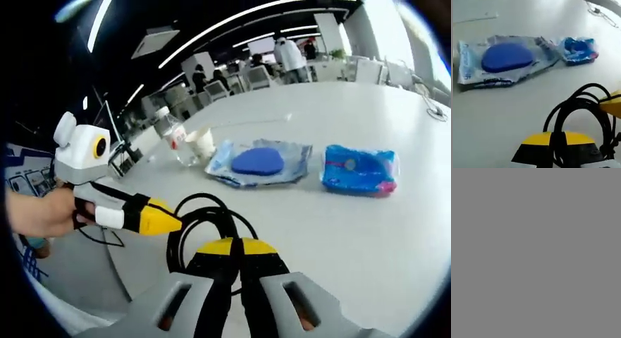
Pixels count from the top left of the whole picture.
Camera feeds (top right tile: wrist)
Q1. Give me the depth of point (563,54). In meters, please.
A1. Its depth is about 0.283 meters.

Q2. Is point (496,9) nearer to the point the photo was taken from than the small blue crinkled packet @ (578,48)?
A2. Nope.

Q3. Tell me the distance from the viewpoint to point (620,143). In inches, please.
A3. It's 7.5 inches away.

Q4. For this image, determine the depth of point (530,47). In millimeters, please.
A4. About 290 millimeters from the camera.

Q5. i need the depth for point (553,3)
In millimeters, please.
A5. Roughly 613 millimeters.

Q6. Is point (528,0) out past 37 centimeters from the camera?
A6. Yep.

